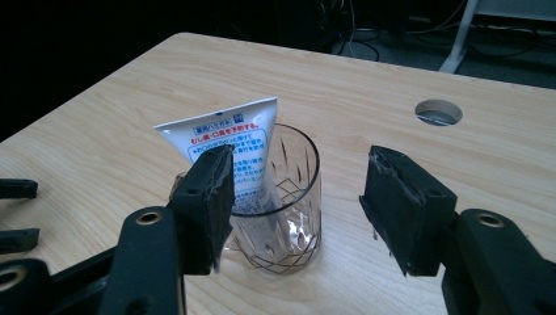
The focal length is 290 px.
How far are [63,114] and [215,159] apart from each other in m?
0.502

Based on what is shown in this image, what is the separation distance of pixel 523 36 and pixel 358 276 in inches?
77.67

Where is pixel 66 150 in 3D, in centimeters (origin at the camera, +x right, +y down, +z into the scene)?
(-29.7, -1.0, 39.7)

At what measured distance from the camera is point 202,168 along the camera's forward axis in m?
0.086

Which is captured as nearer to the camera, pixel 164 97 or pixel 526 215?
pixel 526 215

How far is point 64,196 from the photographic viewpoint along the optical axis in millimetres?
336

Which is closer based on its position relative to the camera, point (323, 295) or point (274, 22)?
point (323, 295)

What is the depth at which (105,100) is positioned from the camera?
0.474 m

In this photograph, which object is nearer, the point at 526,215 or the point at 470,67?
the point at 526,215

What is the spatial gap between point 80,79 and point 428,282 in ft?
2.842

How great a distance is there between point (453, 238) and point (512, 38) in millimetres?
2021

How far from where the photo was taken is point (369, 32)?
1795mm

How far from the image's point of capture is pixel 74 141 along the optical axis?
16.09 inches

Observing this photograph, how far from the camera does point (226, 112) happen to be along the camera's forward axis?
140 millimetres

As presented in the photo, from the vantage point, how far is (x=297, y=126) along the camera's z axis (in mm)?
351

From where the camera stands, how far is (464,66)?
1.434 meters

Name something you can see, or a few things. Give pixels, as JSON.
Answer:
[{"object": "clear glass mug", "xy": [278, 197]}, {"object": "white tube", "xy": [226, 141]}]

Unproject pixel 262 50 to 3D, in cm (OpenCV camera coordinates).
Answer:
(-2.6, -18.9, 50.5)
